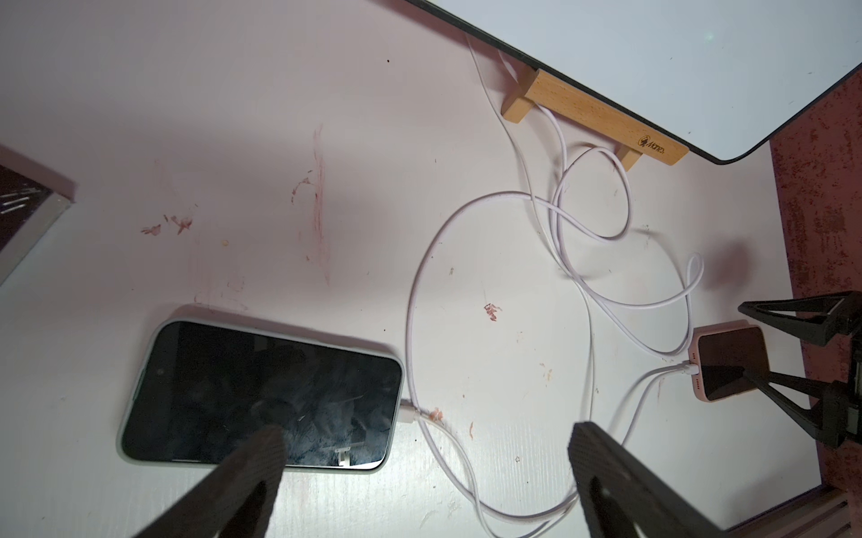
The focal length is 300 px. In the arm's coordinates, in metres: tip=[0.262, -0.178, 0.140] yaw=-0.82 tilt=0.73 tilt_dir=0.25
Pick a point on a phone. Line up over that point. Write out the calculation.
Phone: at (226, 379)
Spot straight below the gripper: (358, 372)
Offset right in the image ≈ -0.076 m
Offset up in the image ≈ 0.002 m
Image right, in the arm's axes = (cos(yaw), sin(yaw)) = (cos(-0.82), sin(-0.82)) = (0.682, -0.731)
Image up, in the arm's axes = (-sin(yaw), cos(yaw)) = (0.731, 0.682)
Move = offset right × image right + offset up × image up = -0.076 × (0.682, -0.731) + 0.002 × (0.731, 0.682) = (-0.050, 0.057) m
Goal = tip + move = (0.262, -0.178) + (-0.050, 0.057) = (0.212, -0.121) m
Distance to move = √((-0.050)² + 0.057²) = 0.076 m
Lined up already (within 0.02 m)? 0.076 ≥ 0.02, so no
